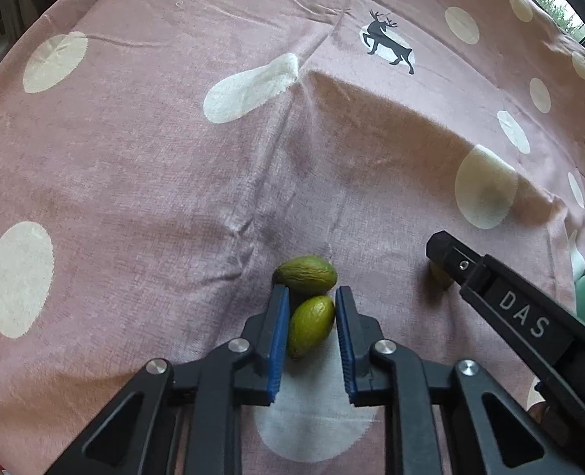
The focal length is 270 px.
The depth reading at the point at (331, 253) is 13.8 centimetres.
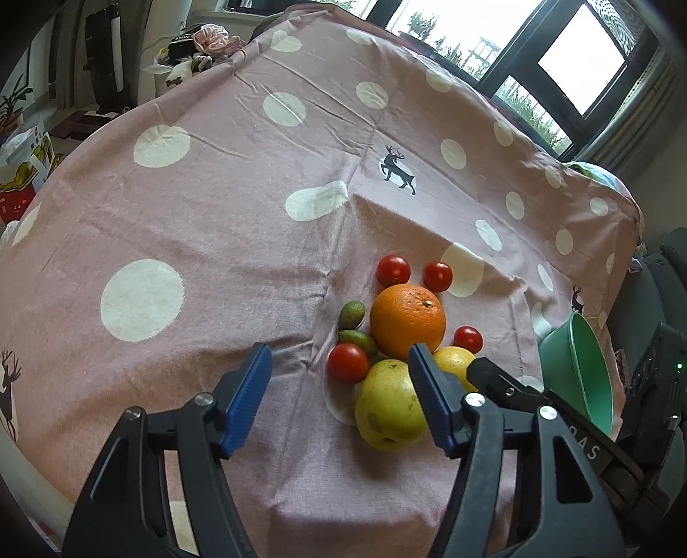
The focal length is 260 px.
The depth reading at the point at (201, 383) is 12.7 centimetres.
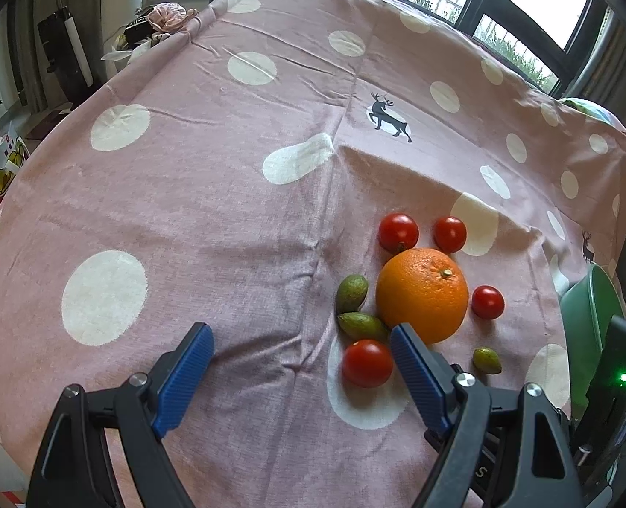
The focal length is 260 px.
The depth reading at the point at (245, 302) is 12.5 centimetres.
